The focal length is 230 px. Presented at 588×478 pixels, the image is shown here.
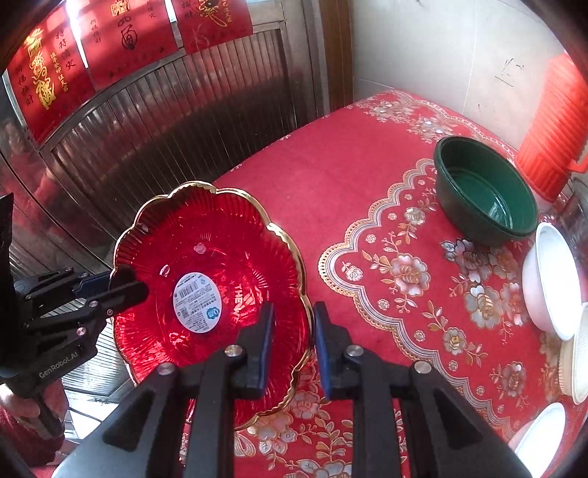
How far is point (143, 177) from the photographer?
1.373 feet

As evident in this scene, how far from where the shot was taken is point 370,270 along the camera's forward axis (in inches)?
8.70

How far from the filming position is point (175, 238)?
149 millimetres

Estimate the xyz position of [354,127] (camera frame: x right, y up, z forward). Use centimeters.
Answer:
(11.5, 22.4, 36.4)

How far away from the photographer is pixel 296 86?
0.534 meters

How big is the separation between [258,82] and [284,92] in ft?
0.313

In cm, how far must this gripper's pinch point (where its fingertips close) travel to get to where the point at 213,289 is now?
5.7

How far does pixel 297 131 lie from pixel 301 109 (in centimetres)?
31.7

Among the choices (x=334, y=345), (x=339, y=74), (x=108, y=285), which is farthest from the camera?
(x=339, y=74)

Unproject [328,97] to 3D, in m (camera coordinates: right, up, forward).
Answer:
(0.117, 0.484, 0.601)

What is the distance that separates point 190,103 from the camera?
15.33 inches

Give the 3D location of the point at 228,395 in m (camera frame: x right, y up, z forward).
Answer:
(-0.019, -0.045, 0.057)

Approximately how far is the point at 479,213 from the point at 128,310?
33.0 centimetres

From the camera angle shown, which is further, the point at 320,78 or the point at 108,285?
the point at 320,78

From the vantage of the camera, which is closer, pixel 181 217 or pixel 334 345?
pixel 334 345

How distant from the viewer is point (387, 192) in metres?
0.271

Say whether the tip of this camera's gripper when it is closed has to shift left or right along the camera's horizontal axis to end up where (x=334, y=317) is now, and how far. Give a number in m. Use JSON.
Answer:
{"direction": "right", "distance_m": 0.039}

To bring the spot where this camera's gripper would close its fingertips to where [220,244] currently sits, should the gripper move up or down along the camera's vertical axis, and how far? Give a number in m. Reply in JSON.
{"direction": "up", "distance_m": 0.039}

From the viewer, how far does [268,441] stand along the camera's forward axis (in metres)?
0.147

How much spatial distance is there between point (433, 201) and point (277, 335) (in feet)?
0.852

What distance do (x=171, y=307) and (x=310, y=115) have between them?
0.704m

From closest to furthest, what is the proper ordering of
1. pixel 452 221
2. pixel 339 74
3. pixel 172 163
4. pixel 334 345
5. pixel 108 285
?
pixel 334 345 → pixel 108 285 → pixel 452 221 → pixel 172 163 → pixel 339 74

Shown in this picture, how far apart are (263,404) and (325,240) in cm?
18.1

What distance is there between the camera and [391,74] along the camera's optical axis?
18.39 inches

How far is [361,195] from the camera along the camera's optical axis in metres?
0.275

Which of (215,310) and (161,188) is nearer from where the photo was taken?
(215,310)

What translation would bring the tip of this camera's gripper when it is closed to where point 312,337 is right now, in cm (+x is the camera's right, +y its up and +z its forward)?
(0.9, -0.7, -2.4)
